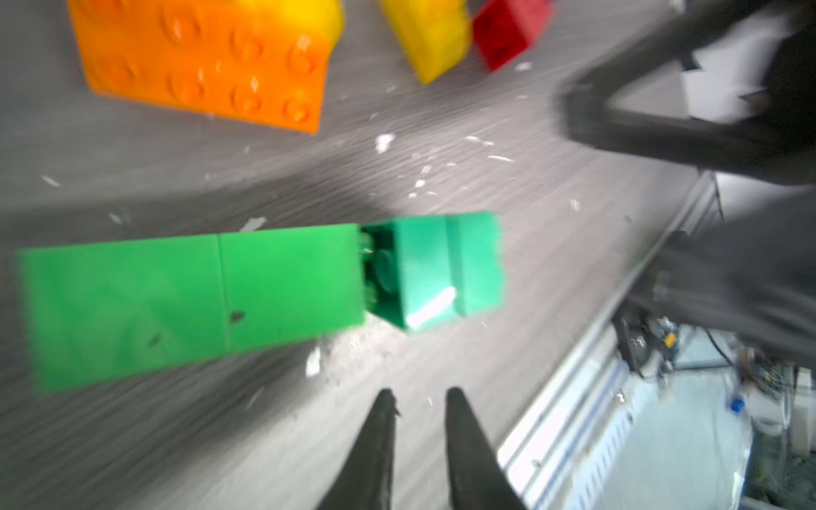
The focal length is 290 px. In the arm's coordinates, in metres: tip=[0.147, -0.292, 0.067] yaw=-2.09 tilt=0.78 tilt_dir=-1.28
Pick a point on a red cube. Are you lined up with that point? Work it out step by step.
Red cube: pixel (511, 22)
Where the gripper would land if it went straight down: (355, 363)
Error right in the picture ~ 0.076 m
Error up in the picture ~ 0.173 m
Picture right, in the arm's axes = (cos(yaw), sin(yaw)) = (cos(-2.09), sin(-2.09)) = (-0.496, -0.868)
Picture up, in the arm's axes = (-sin(yaw), cos(yaw)) = (0.868, -0.496)
Move = error right * picture right + error up * picture up = 0.076 * (-0.496, -0.868) + 0.173 * (0.868, -0.496) = (0.112, -0.152) m
Target = tip + move = (0.147, -0.292) + (0.112, -0.152) = (0.259, -0.444) m
Distance to move = sqrt(0.112**2 + (-0.152)**2) = 0.189 m
Lined up (within 0.02 m)? 0.189 >= 0.02, so no
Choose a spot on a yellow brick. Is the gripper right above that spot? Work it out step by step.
Yellow brick: pixel (429, 24)
Where the gripper would land if it went straight down: (355, 363)
Error right in the picture ~ 0.025 m
Error up in the picture ~ 0.155 m
Picture right, in the arm's axes = (cos(yaw), sin(yaw)) = (cos(-2.09), sin(-2.09)) = (-0.496, -0.868)
Picture up, in the arm's axes = (-sin(yaw), cos(yaw)) = (0.868, -0.496)
Move = error right * picture right + error up * picture up = 0.025 * (-0.496, -0.868) + 0.155 * (0.868, -0.496) = (0.122, -0.099) m
Target = tip + move = (0.147, -0.292) + (0.122, -0.099) = (0.269, -0.391) m
Distance to move = sqrt(0.122**2 + (-0.099)**2) = 0.157 m
Lined up (within 0.02 m)? 0.157 >= 0.02, so no
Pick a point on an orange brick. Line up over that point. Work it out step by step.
Orange brick: pixel (213, 57)
Where the gripper would land if it went straight down: (355, 363)
Error right in the picture ~ -0.059 m
Error up in the picture ~ 0.103 m
Picture right, in the arm's axes = (cos(yaw), sin(yaw)) = (cos(-2.09), sin(-2.09)) = (-0.496, -0.868)
Picture up, in the arm's axes = (-sin(yaw), cos(yaw)) = (0.868, -0.496)
Move = error right * picture right + error up * picture up = -0.059 * (-0.496, -0.868) + 0.103 * (0.868, -0.496) = (0.119, 0.000) m
Target = tip + move = (0.147, -0.292) + (0.119, 0.000) = (0.266, -0.292) m
Distance to move = sqrt(0.119**2 + 0.000**2) = 0.119 m
Lined up already (within 0.02 m)? 0.119 >= 0.02, so no
